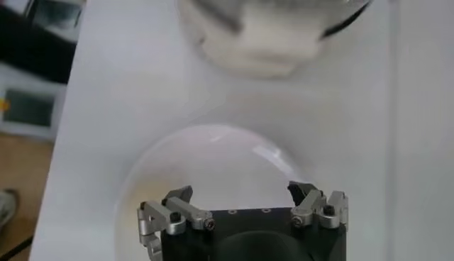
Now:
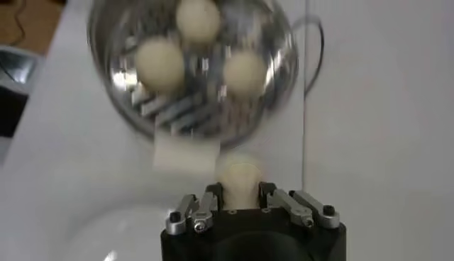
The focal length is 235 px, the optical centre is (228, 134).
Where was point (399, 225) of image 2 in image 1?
out of view
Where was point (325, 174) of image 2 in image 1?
[420, 100]
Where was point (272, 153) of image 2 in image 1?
[353, 76]
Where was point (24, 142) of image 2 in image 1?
[85, 61]
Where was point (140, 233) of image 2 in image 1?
[212, 158]
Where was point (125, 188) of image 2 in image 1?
[191, 111]
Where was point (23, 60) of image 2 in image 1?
[69, 8]
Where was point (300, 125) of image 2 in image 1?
[388, 42]
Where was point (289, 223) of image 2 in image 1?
on the gripper
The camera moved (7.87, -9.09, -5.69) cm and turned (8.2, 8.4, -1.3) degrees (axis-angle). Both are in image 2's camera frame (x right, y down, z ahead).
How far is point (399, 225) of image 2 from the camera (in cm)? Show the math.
Match in image 1: out of view, so can't triangulate
Depth by eye ≈ 61.1 cm
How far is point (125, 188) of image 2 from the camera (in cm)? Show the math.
Match in image 1: (191, 111)
Lens distortion: small
Without the rotation = (191, 111) rotated by (-8.2, -8.4, 1.3) degrees = (155, 143)
Parallax in y = 143 - 188 = -45 px
Pixels from centre = 143 - 134 = 9 px
Depth = (focal length × move down - pixels from centre × move ahead) / parallax = (235 × (-9.09) - 9 × (-5.69)) / (-45) = (-2136.15 - (-51.21)) / (-45) = -2084.94 / (-45) = 46.3 cm
